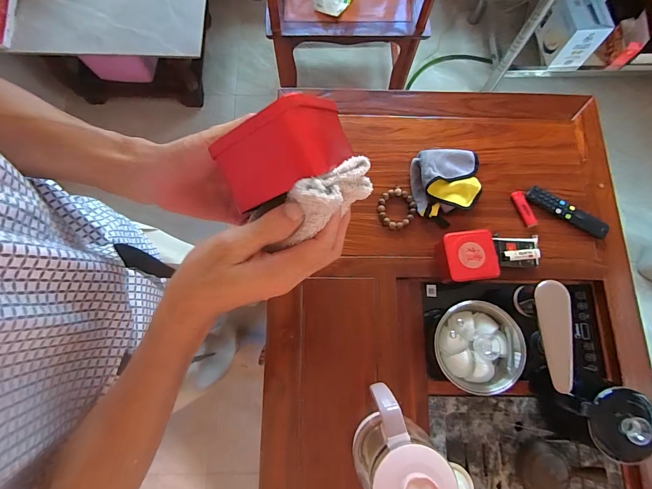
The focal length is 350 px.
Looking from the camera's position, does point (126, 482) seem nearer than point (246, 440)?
Yes

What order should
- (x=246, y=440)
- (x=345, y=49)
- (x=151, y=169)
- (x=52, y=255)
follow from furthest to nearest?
(x=345, y=49) > (x=246, y=440) > (x=151, y=169) > (x=52, y=255)

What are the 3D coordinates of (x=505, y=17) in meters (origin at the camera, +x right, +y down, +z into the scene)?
(0.853, -1.077, 1.657)

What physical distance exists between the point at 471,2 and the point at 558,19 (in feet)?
1.612

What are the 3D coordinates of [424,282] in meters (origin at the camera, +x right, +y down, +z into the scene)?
(0.214, 0.083, 0.757)

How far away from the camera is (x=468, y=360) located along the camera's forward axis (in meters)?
0.636

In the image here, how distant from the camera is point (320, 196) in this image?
0.255 metres

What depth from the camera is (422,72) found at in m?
1.696

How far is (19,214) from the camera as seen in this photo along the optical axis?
0.272 meters

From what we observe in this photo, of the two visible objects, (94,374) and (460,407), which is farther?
(460,407)

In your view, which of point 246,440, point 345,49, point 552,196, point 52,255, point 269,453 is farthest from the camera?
point 345,49

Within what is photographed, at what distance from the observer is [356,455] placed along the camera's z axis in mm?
577

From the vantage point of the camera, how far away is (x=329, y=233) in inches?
10.89

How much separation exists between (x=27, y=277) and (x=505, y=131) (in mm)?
886

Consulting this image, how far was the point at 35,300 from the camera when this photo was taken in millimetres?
271

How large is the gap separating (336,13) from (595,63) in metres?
1.133

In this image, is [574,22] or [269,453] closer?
[269,453]

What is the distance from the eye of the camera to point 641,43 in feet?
4.482

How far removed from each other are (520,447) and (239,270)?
717 mm

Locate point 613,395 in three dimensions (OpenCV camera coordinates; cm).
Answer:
(47.0, 24.7, 57.0)

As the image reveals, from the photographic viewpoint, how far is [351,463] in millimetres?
639

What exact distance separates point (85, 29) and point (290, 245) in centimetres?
137.8

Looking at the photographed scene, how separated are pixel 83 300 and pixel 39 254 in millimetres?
69
